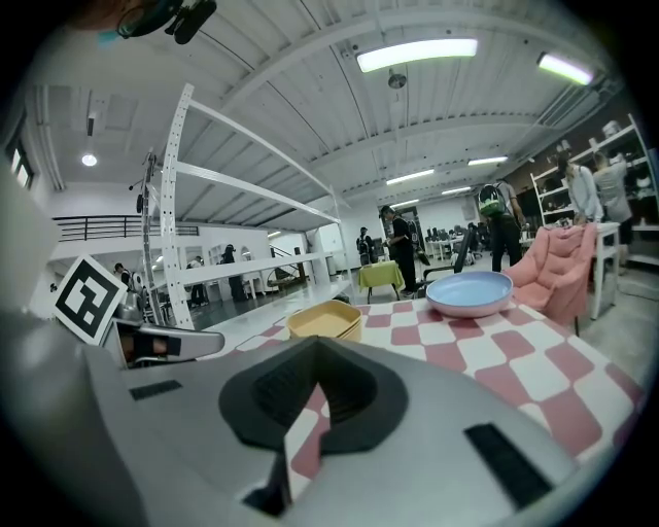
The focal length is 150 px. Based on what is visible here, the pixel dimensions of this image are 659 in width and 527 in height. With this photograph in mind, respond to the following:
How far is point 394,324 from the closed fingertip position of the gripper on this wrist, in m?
0.356

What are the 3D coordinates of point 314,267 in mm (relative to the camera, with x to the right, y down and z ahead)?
(-104, 61, 2338)

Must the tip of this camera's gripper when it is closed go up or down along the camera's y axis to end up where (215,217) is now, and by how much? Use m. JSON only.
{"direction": "up", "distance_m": 0.394}

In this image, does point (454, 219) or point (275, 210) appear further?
point (454, 219)

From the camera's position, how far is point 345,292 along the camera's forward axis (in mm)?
2127

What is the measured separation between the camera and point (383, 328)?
373 millimetres

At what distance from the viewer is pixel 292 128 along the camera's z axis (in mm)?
1820

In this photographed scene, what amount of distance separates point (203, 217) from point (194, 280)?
0.763 metres

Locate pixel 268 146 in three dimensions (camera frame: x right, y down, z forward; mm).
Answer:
(-381, -838, 932)

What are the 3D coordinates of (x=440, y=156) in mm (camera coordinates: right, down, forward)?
(2929, -2621, 2833)

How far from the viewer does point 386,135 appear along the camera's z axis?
2131 millimetres

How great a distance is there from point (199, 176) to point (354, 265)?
4.761m

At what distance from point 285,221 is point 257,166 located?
599 mm

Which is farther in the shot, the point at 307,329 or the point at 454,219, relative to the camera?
the point at 454,219

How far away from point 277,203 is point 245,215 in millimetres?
297

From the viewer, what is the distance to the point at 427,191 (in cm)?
418.4

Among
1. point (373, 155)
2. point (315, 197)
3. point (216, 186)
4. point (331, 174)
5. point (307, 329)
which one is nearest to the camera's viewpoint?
point (307, 329)

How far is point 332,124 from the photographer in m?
1.868

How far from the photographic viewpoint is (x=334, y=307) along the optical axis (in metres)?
0.414

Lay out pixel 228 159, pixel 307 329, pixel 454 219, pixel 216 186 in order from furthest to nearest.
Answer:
pixel 454 219 > pixel 228 159 > pixel 216 186 > pixel 307 329

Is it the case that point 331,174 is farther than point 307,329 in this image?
Yes

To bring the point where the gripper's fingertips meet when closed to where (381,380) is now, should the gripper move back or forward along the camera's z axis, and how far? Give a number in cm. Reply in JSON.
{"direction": "back", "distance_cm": 5.2}

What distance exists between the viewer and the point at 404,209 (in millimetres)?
4582

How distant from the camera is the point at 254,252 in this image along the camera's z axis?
3.936m

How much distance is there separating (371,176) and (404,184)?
1.288m

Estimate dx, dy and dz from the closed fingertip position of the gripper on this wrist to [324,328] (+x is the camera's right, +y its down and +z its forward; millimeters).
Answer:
(16, 111, 263)

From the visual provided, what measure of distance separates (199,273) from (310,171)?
2969mm
